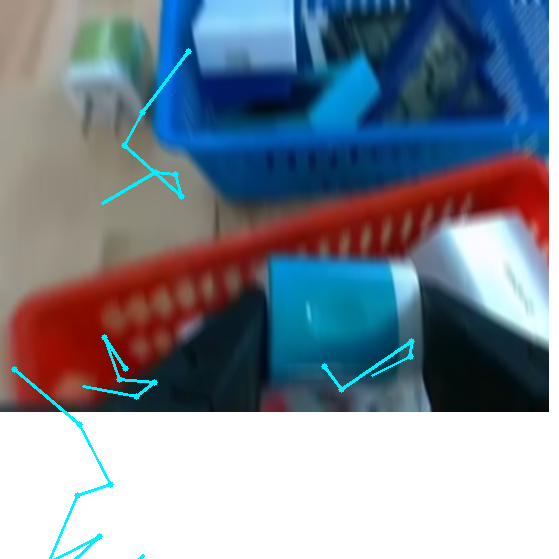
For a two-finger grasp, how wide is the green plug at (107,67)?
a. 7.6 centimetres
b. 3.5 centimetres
b. 3.5 centimetres
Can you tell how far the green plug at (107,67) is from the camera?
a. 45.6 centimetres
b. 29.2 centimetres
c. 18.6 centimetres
c. 18.6 centimetres
